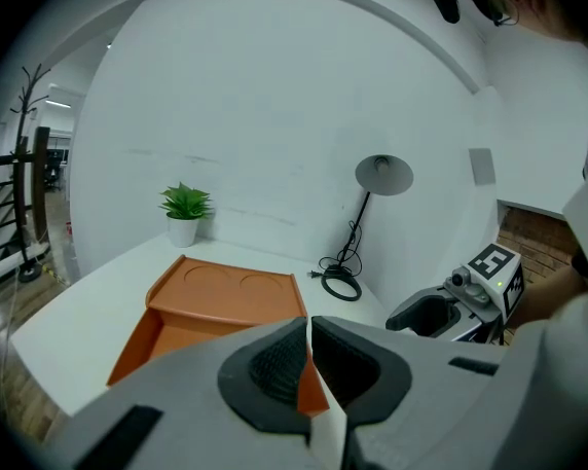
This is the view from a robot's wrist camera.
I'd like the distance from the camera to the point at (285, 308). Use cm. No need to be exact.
25
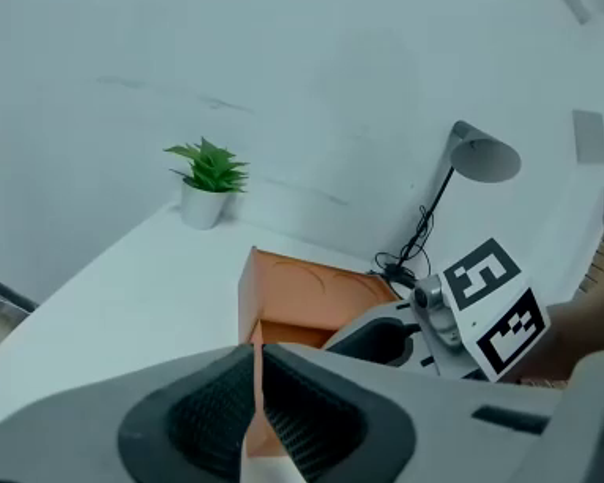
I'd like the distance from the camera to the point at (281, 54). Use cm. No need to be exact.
49
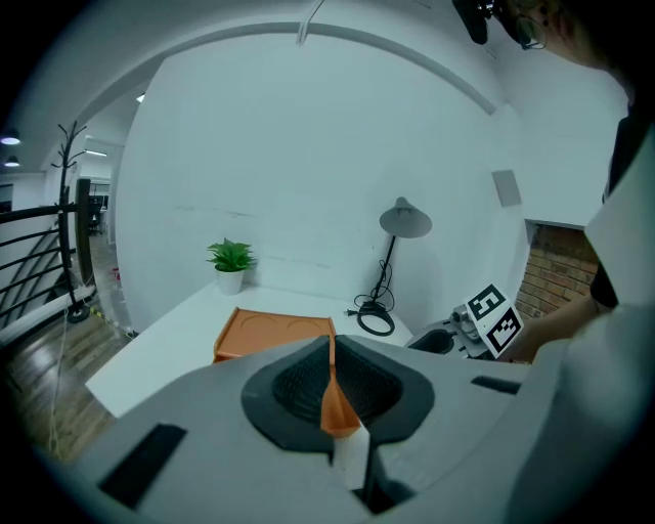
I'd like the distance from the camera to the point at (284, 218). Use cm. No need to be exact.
59
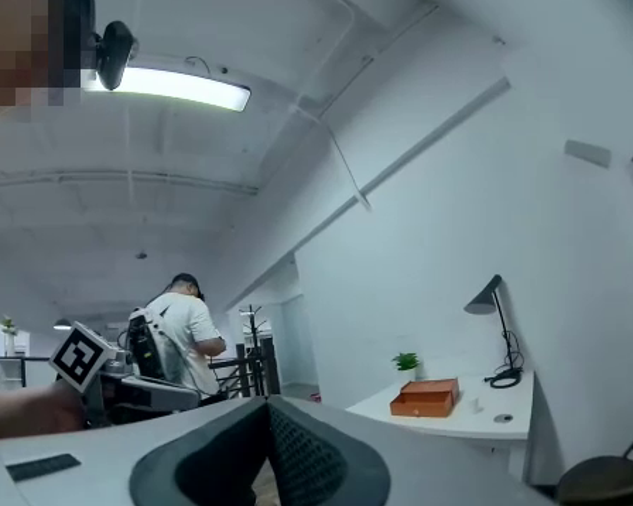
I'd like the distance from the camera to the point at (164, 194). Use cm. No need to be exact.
283
